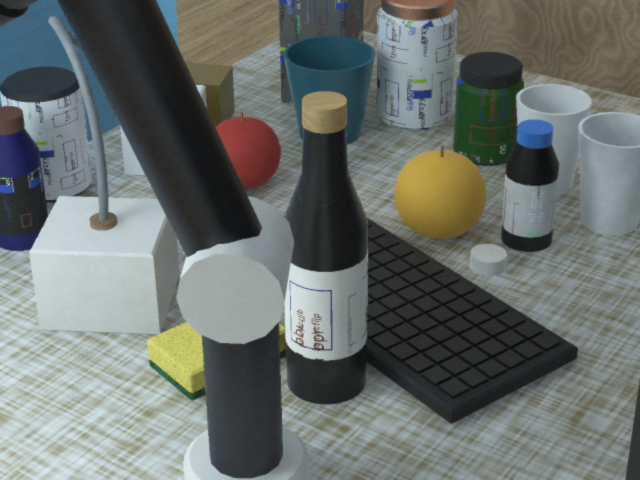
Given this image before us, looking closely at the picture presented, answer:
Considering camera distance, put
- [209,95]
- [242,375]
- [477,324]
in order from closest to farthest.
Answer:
[242,375] < [477,324] < [209,95]

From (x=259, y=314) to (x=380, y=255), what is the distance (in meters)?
0.360

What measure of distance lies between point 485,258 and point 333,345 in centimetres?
22.7

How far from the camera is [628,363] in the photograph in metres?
1.007

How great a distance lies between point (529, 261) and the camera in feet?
3.727

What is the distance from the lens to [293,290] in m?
0.927

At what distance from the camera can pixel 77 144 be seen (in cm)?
121.8

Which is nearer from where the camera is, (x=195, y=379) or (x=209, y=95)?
(x=195, y=379)

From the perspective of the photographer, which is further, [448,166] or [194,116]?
[448,166]

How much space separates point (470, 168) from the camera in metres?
1.140

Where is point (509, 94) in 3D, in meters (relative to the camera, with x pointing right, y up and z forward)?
(0.180, 0.138, 1.248)

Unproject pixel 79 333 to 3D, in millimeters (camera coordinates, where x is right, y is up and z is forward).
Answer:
(-192, -75, 1048)

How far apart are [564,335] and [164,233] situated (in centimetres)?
32.8

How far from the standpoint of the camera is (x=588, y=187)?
1159 mm

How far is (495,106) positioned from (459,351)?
33.9 cm

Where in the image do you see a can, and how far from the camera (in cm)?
[53,126], 119.2 cm

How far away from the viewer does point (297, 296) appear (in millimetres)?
927

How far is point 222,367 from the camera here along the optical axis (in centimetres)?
80.2
